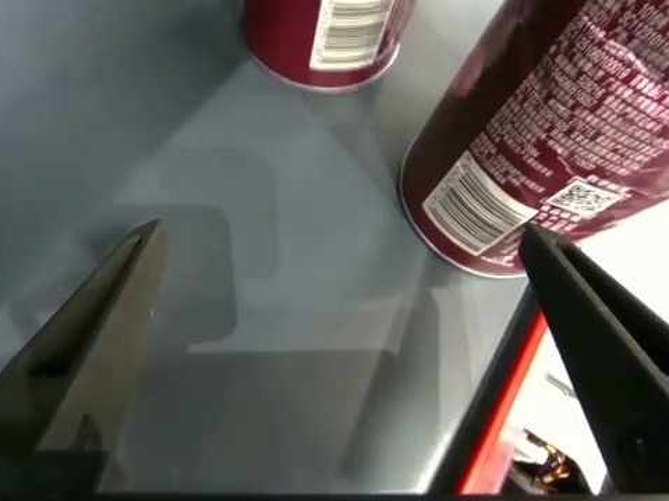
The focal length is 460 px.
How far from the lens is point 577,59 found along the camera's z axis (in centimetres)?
8.8

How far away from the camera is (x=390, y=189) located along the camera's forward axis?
0.538ft

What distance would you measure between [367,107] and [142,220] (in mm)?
92

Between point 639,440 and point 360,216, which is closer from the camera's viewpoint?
point 639,440

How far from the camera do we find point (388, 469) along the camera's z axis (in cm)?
13.0

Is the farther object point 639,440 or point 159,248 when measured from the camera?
point 159,248

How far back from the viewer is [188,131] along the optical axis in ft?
0.520

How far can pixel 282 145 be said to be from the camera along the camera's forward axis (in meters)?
0.163

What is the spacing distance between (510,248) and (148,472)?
123 millimetres

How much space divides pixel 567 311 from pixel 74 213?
0.468ft

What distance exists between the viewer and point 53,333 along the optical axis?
0.081 meters

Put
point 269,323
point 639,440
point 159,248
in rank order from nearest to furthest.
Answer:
point 639,440 → point 159,248 → point 269,323

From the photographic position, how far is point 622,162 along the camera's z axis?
0.099 meters

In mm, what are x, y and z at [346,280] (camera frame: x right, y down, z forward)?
(4, 10, 149)

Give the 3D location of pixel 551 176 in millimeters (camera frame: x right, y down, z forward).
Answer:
(51, -18, 111)

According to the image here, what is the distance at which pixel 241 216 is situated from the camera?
151 mm

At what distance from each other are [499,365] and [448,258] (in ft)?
0.127
